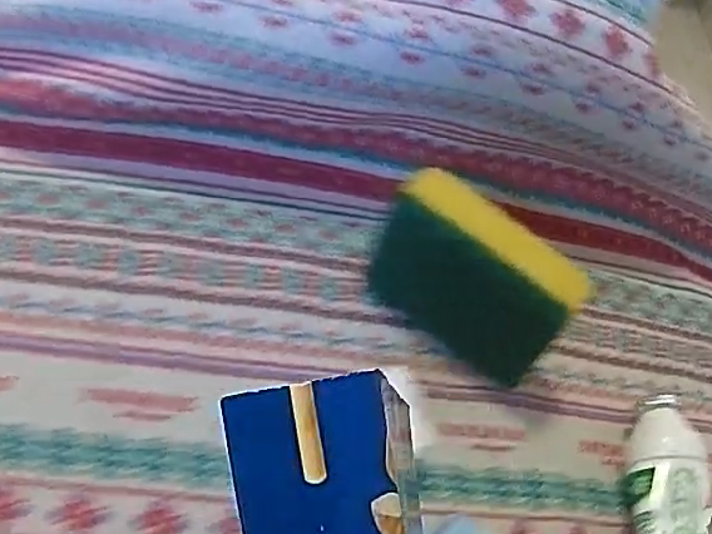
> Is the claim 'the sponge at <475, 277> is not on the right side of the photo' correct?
No
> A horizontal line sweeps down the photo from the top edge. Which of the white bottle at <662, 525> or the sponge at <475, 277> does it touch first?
The sponge
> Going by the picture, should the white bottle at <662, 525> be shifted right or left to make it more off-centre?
Right
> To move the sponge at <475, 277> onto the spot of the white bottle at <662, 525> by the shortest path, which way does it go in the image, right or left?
Right
